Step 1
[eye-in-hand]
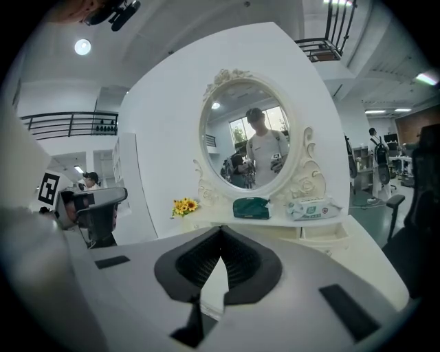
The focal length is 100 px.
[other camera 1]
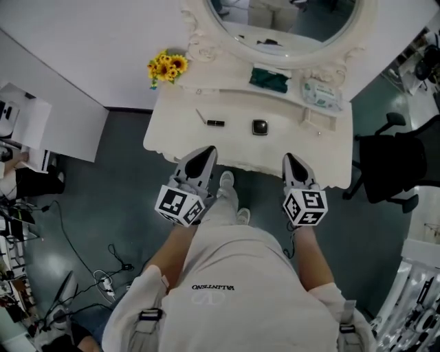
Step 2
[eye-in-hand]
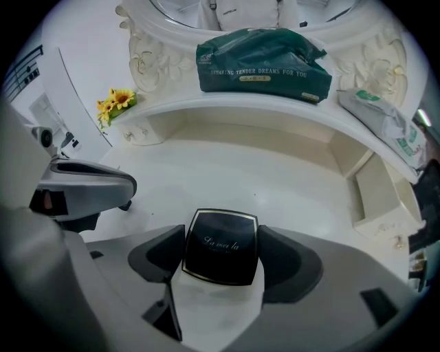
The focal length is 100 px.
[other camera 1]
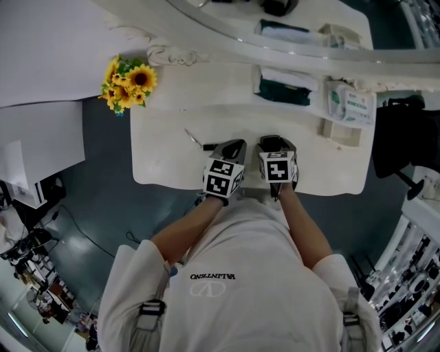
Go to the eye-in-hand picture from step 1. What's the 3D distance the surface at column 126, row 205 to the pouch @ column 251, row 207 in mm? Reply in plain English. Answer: Estimated: 1589 mm.
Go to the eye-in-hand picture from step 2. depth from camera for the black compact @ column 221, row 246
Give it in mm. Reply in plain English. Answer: I'd estimate 92 mm.
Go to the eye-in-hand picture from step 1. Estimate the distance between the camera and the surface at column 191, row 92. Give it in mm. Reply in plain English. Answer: 591 mm or so.
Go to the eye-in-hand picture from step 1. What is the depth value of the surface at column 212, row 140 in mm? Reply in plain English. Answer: Close to 581 mm.
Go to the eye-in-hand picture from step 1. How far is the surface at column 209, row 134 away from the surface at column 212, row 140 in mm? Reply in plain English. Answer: Looks like 36 mm.
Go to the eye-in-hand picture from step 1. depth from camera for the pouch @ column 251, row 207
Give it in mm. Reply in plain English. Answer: 404 mm.
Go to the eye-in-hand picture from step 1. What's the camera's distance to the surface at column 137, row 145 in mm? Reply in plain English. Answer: It's about 1254 mm away.
